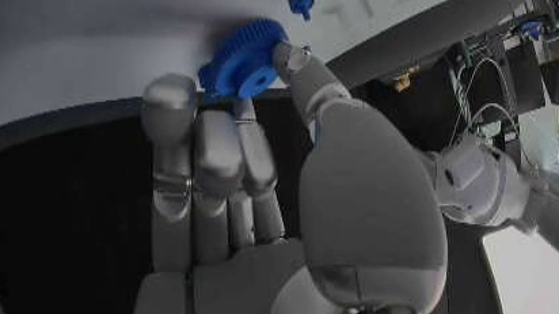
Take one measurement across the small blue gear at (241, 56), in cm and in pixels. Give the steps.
Actual size ≈ 4.2 cm
Edge pixels: (225, 40), (269, 84)
Size in the image = √((269 − 225)² + (84 − 40)²) = 62 px
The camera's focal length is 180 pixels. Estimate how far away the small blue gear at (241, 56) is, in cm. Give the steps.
Depth = focal length × actual size ÷ size in the image = 180 × 4.2 ÷ 62 = 12.2 cm
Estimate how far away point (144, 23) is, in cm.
6.9
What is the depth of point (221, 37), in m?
0.111
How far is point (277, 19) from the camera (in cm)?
11.6
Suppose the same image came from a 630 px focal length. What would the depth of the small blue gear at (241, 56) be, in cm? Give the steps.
Depth = focal length × actual size ÷ size in the image = 630 × 4.2 ÷ 62 = 42.7 cm
